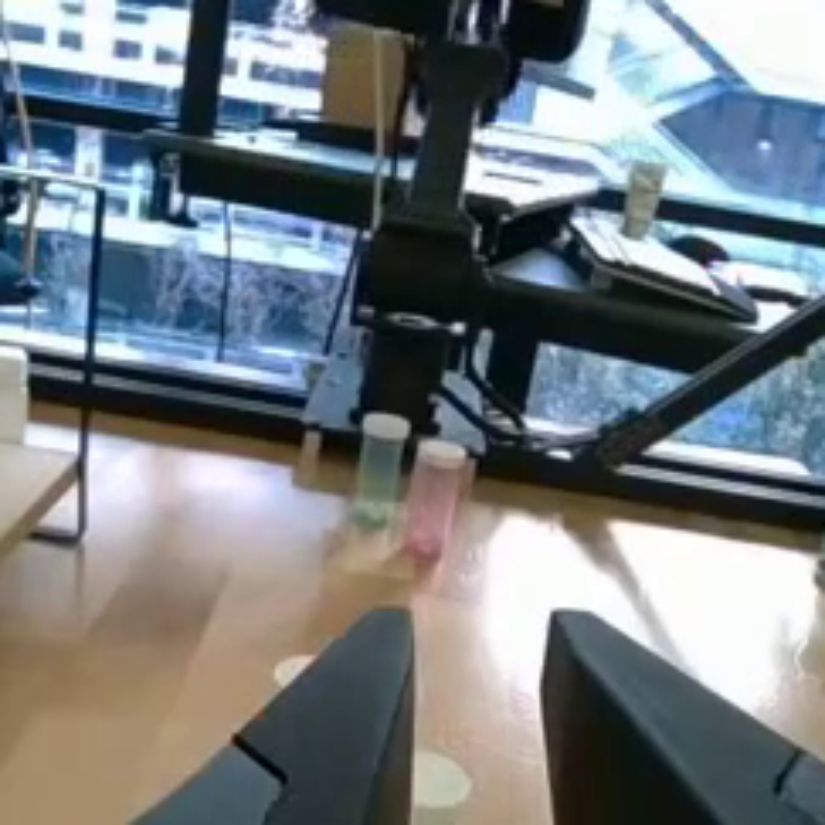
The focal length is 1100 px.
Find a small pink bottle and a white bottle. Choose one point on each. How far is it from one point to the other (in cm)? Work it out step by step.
Small pink bottle: at (436, 473), depth ≈ 61.0 cm
White bottle: at (1, 361), depth ≈ 65.0 cm
Offset across the image ≈ 26.4 cm
Depth offset = 65.0 - 61.0 = 4.0 cm
Total distance = sqrt(offset across the image^2 + depth offset^2) = sqrt(26.4^2 + 4.0^2) = 26.7 cm
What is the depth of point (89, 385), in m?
0.763
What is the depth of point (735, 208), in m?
2.925
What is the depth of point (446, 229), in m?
0.687
